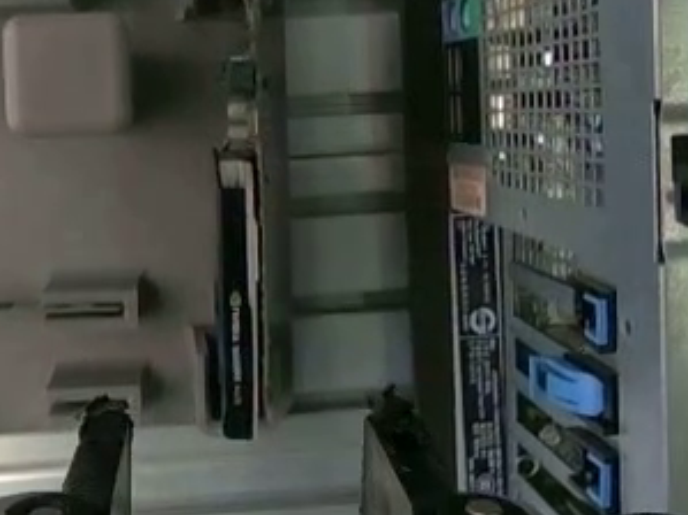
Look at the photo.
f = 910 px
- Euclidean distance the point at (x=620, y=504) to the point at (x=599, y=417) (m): 0.020
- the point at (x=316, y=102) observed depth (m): 0.358
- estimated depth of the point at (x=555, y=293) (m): 0.312
